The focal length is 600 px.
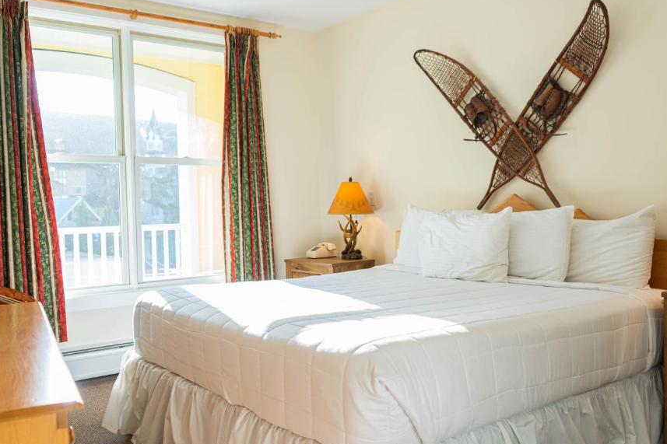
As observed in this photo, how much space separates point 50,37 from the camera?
13.4 feet

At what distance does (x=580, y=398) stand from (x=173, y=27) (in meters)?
3.65

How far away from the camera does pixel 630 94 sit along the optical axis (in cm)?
305

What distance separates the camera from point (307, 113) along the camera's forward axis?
5.11m

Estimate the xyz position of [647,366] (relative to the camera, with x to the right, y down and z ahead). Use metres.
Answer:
(1.32, 0.61, 2.53)

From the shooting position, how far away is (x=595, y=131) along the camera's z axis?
3215 millimetres

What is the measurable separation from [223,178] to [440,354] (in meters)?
3.10

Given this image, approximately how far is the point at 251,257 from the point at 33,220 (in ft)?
5.17

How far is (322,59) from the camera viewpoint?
203 inches

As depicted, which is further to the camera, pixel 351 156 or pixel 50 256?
pixel 351 156

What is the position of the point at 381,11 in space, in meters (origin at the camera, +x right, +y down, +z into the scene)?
(0.36, -1.58, 4.54)

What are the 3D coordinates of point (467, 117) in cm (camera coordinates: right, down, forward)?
(84, -66, 380)

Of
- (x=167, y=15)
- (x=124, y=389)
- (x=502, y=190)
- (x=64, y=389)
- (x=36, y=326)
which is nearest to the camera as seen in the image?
(x=64, y=389)

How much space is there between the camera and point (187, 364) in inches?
97.1

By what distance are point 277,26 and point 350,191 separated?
60.9 inches

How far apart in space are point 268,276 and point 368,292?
81.5 inches

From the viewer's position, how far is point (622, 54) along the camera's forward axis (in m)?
3.08

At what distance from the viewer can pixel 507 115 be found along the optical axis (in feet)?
11.8

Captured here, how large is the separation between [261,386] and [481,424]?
724 millimetres

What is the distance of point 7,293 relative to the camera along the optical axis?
3.52 meters

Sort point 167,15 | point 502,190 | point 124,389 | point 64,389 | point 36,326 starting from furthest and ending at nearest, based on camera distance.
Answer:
point 167,15 → point 502,190 → point 124,389 → point 36,326 → point 64,389

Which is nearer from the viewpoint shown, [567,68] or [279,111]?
[567,68]
